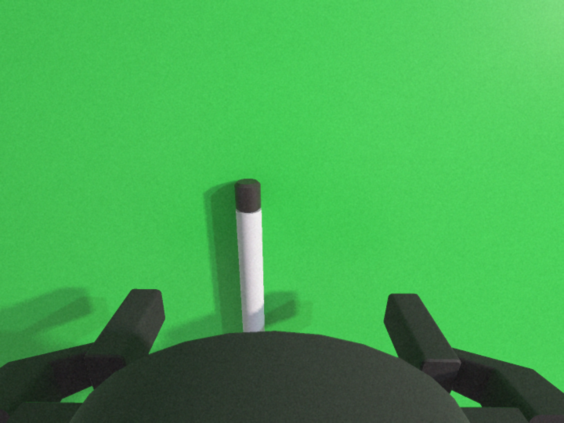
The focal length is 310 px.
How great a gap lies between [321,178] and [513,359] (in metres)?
0.14

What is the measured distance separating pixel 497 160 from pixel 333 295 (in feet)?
0.27

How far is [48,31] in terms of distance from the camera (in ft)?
0.31

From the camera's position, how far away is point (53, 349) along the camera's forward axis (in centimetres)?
14.4

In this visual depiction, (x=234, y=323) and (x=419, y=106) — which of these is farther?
(x=234, y=323)

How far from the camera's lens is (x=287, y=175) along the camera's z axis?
0.11m

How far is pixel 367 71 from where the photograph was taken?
10.2 centimetres

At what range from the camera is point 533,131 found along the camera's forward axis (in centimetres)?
11.0

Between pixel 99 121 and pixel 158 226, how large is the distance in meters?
0.04

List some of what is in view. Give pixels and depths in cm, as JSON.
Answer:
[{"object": "pen", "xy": [250, 253], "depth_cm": 11.6}]

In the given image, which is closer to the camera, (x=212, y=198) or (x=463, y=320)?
(x=212, y=198)

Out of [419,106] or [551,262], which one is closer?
[419,106]

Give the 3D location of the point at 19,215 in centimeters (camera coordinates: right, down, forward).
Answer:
(-10.0, 0.2, 11.8)

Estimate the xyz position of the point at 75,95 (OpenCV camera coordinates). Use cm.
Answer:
(-6.8, -3.9, 10.3)

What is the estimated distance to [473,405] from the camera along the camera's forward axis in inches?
6.45

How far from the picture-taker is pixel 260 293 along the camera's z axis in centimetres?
12.5

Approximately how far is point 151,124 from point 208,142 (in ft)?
0.07

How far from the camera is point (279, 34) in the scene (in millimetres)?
97
